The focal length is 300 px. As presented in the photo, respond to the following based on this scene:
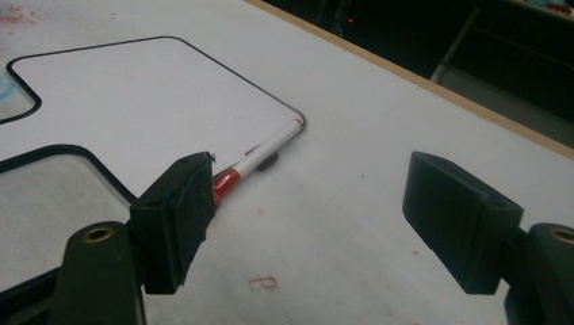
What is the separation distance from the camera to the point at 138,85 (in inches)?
9.77

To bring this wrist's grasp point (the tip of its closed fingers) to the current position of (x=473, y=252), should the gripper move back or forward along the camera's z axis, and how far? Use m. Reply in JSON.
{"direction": "back", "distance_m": 0.040}

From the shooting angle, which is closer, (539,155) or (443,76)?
(539,155)

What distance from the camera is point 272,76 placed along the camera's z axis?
321 mm

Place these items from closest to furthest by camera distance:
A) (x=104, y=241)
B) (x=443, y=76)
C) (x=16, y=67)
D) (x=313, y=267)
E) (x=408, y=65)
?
(x=104, y=241)
(x=313, y=267)
(x=16, y=67)
(x=443, y=76)
(x=408, y=65)

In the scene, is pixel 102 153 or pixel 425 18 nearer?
pixel 102 153

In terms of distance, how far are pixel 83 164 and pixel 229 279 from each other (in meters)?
0.116

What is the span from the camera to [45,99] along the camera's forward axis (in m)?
0.211

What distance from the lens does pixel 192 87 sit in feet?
0.867

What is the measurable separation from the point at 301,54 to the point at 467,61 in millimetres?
1355

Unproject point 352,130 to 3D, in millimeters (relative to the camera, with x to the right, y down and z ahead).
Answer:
(62, -29, 274)

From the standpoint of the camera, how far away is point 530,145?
12.92 inches

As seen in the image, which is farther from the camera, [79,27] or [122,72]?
[79,27]

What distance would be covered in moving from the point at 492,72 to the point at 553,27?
48.9 centimetres

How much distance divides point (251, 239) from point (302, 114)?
138mm

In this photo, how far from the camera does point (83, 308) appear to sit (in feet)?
0.152

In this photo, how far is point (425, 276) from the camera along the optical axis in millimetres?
173

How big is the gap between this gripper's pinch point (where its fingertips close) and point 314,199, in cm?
9.0

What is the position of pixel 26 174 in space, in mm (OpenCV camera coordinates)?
(-148, 7, 166)

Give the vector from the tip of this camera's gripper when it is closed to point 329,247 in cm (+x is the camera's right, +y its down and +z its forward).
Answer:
(1.7, 4.4, 6.2)

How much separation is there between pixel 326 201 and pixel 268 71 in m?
0.186

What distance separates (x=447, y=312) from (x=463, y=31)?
1.563 metres

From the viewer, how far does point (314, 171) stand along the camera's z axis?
0.221 m

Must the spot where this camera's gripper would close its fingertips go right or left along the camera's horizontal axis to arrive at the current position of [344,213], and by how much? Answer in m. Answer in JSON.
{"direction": "right", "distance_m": 0.030}

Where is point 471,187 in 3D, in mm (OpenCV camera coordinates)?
(47, 6, 74)

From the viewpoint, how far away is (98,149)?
188 millimetres

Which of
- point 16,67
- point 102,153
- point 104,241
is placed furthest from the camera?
point 16,67
